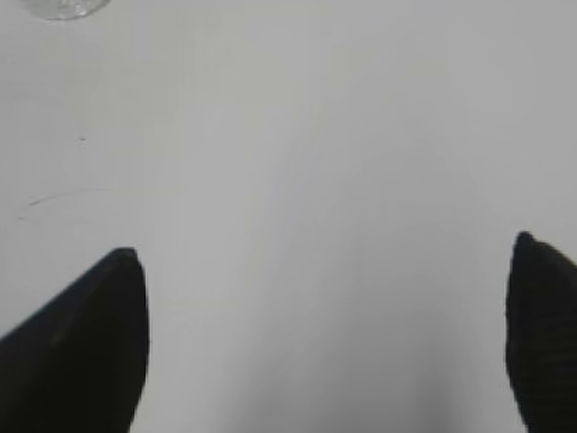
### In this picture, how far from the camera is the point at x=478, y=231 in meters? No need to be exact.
About 0.38 m

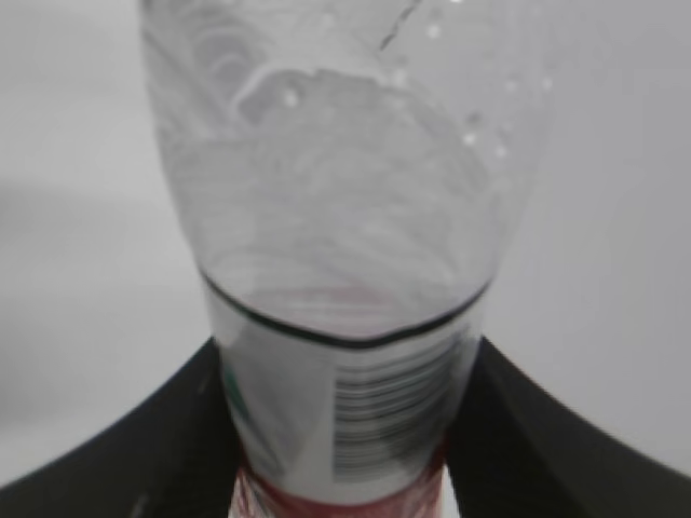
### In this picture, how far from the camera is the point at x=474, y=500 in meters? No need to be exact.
About 0.09 m

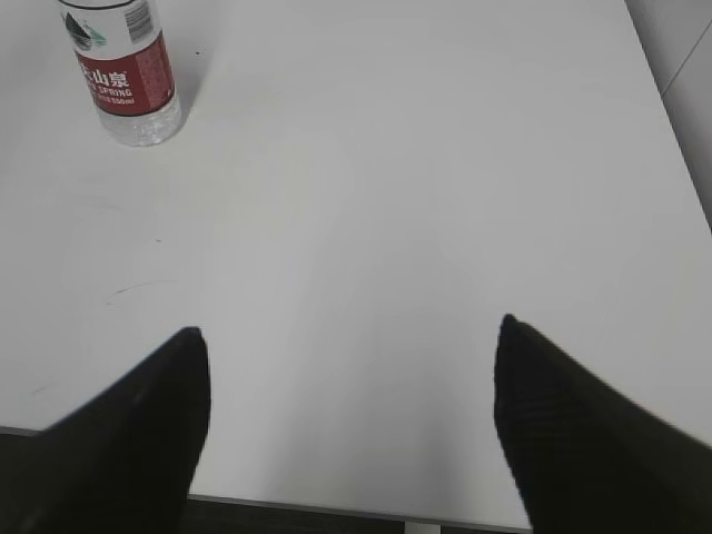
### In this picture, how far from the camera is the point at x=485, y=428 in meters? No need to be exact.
About 0.33 m

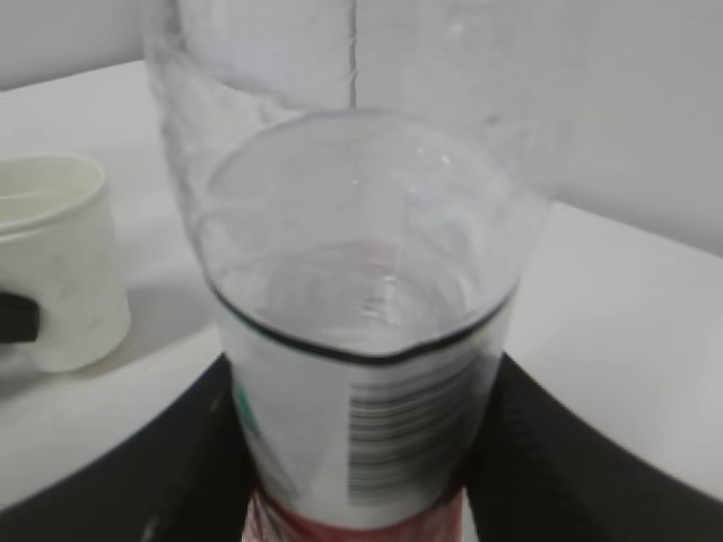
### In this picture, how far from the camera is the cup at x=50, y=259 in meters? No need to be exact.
About 0.25 m

